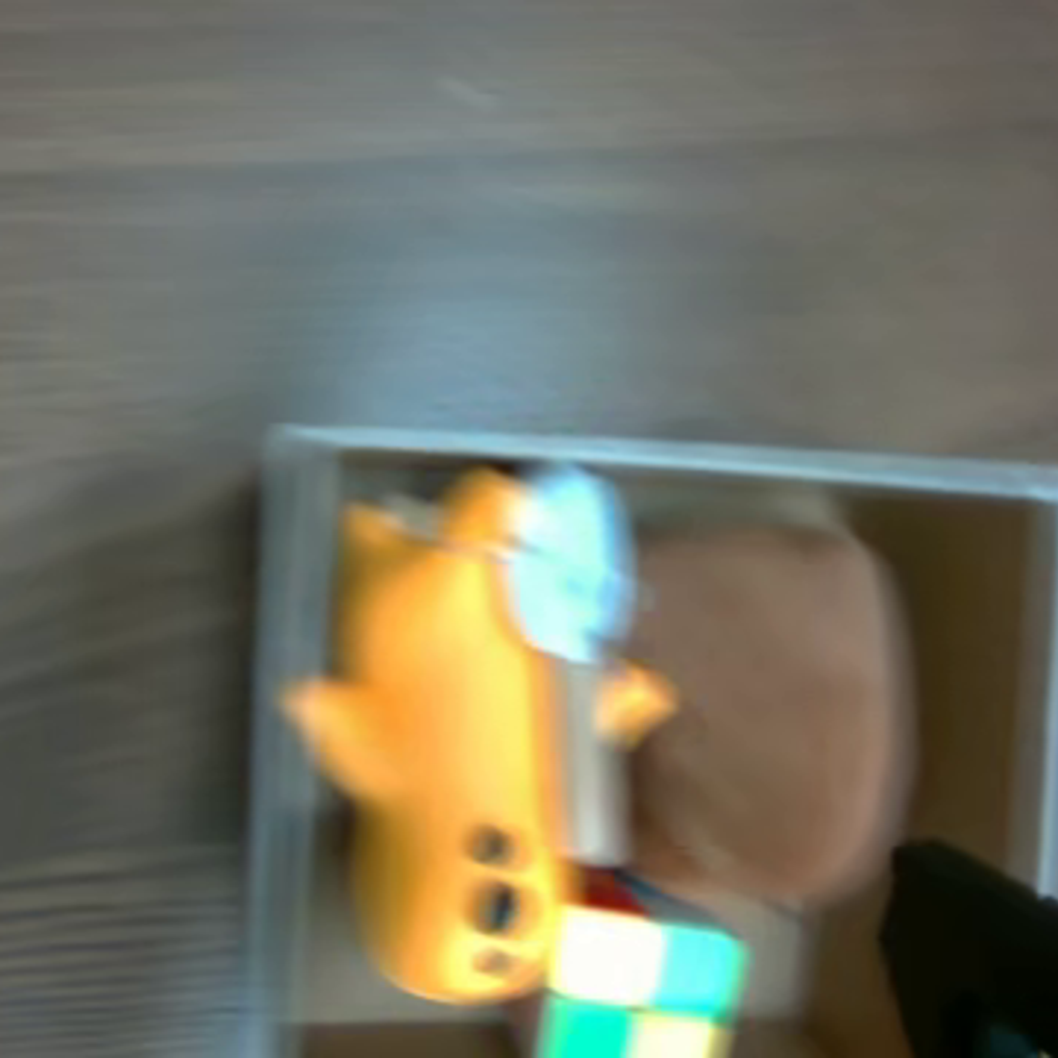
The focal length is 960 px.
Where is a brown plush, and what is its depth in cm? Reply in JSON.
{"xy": [768, 630], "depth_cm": 23.7}
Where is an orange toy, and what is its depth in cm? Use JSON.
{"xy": [430, 730], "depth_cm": 24.5}
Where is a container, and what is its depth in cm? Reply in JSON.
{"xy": [985, 530], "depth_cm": 24.6}
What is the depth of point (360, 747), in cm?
24.7
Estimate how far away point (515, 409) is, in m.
0.309
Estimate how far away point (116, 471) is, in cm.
29.2
